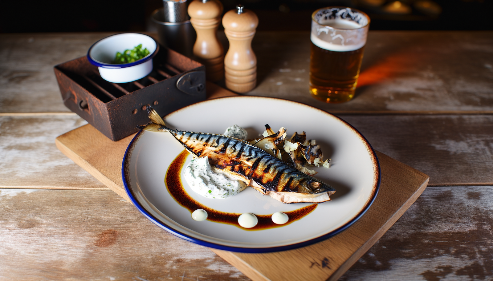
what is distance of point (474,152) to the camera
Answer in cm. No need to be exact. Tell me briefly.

Maybe 52 cm.

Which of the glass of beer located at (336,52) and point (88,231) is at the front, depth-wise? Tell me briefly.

Point (88,231) is the nearer one.

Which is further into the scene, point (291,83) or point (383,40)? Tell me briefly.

Looks like point (383,40).

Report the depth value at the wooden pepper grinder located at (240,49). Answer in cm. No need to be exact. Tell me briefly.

59 cm.

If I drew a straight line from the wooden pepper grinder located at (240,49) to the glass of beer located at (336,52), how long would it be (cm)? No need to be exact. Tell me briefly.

About 13 cm apart.

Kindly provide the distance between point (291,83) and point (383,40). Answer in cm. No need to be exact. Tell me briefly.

Somewhere around 24 cm.

